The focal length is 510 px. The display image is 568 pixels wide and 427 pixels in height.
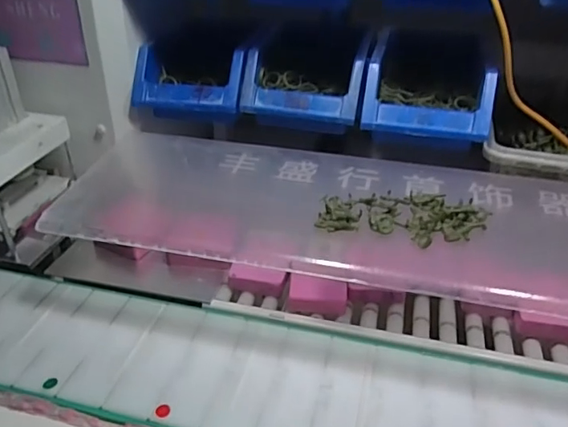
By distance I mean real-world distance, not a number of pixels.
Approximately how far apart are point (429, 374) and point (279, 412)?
124 millimetres

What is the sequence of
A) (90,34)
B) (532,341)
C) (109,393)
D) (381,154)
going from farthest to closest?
(381,154) → (90,34) → (532,341) → (109,393)

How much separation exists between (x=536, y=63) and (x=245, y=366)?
1.594 ft

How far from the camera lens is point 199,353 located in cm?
41.3

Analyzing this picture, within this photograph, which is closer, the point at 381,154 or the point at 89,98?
the point at 89,98

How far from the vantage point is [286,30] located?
2.031 feet

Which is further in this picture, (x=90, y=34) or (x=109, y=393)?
(x=90, y=34)

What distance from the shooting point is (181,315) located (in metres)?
0.453

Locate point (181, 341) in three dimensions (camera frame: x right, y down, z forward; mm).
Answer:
(-86, 108, 425)

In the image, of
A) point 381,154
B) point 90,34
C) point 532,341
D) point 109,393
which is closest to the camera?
point 109,393

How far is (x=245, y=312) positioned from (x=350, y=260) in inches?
4.88

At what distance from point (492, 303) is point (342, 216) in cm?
12.7

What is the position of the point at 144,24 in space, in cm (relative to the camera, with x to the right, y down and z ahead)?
(-15.2, -20.6, 55.3)

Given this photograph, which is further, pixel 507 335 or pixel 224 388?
pixel 507 335

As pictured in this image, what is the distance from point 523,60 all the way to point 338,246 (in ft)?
1.234

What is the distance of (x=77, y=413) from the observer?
1.227 feet

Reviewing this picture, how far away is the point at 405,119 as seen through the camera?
495mm

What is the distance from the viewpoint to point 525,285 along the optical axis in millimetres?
419

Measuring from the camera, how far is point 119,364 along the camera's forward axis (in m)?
0.403

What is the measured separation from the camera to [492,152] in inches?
19.08

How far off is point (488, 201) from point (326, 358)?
0.635 ft

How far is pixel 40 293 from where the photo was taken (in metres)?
0.473

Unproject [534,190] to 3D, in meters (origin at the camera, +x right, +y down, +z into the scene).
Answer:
(0.222, -0.020, 0.448)
